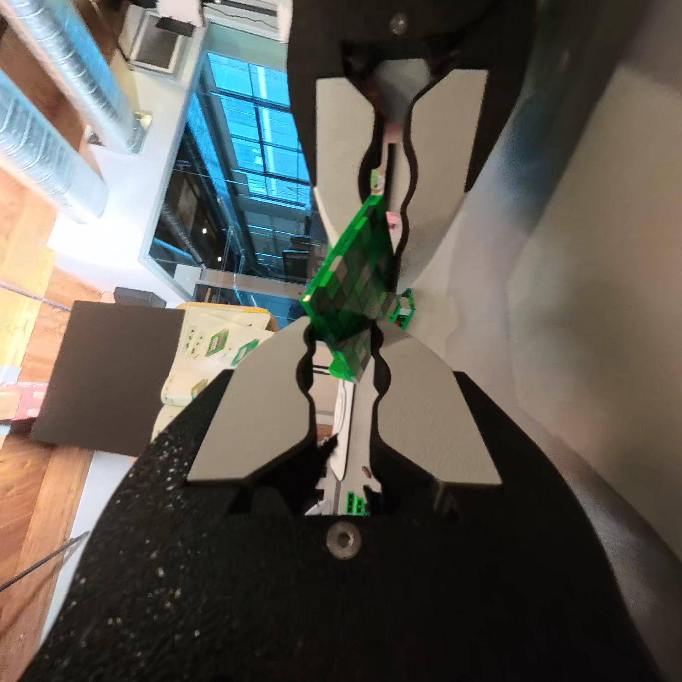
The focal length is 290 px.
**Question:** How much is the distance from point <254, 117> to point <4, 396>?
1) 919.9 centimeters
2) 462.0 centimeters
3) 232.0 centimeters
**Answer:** 2)

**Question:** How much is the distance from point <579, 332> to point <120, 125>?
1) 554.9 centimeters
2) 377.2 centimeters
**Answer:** 2)

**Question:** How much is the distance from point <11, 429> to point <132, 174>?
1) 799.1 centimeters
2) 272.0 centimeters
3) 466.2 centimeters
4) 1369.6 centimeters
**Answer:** 2)

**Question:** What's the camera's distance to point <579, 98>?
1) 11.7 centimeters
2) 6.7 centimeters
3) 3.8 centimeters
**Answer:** 1)

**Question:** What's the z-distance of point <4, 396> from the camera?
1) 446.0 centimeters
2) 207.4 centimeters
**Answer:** 2)

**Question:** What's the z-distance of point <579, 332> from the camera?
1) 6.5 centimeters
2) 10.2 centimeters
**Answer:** 2)

